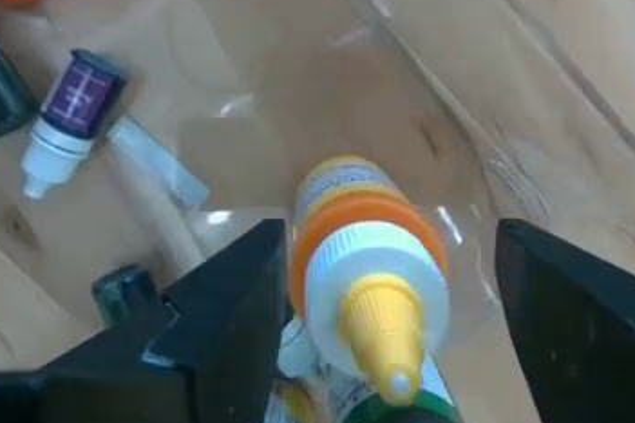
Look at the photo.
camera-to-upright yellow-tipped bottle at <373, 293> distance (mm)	104
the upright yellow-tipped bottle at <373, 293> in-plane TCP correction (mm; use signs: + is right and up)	(-6, -4)
